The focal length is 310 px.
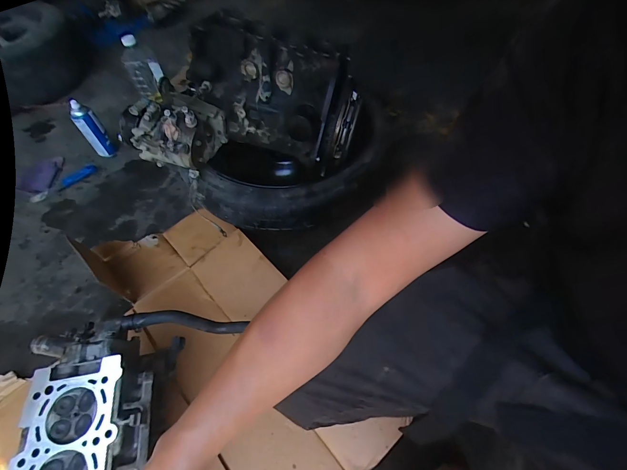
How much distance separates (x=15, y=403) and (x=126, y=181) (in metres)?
0.642

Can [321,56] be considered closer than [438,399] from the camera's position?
No

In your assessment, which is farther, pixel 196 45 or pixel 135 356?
pixel 196 45

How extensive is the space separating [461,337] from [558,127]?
26.0 cm

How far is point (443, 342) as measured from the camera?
0.369 m

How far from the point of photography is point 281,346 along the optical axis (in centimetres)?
27.0

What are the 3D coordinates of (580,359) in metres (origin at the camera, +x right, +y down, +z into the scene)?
(0.278, 0.130, 0.322)

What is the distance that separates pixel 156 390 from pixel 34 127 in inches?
46.67

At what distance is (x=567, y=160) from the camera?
0.616 feet

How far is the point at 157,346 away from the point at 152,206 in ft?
1.474

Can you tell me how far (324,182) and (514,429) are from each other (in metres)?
0.590

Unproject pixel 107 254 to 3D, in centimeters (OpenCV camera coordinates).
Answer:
(-53.0, 5.0, 79.6)

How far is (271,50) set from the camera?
2.369 ft

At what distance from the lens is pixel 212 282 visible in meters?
0.761

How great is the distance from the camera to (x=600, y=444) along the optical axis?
0.269 m

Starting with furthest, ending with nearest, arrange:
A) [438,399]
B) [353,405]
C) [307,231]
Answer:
[307,231], [353,405], [438,399]

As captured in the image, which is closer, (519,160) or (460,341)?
(519,160)

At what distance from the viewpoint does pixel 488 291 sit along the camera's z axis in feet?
1.246

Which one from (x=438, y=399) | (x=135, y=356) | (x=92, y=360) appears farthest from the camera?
(x=135, y=356)

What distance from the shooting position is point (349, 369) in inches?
16.11

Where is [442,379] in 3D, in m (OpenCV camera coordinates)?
(0.150, 0.167, 0.357)

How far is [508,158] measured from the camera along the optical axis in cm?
20.6

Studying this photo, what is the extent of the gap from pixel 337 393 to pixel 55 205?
103.1 centimetres
